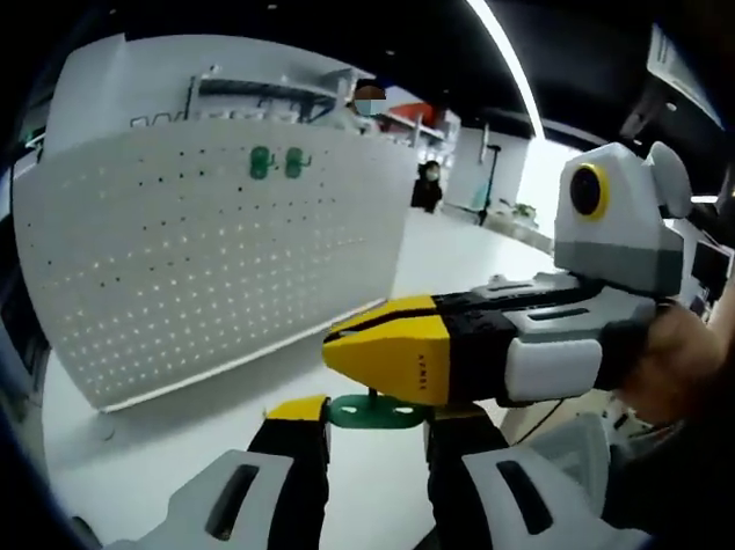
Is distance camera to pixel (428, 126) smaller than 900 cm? Yes
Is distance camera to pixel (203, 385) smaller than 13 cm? No
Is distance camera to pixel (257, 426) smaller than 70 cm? Yes
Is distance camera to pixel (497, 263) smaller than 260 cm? Yes
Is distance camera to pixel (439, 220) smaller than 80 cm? No
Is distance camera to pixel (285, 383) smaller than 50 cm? Yes
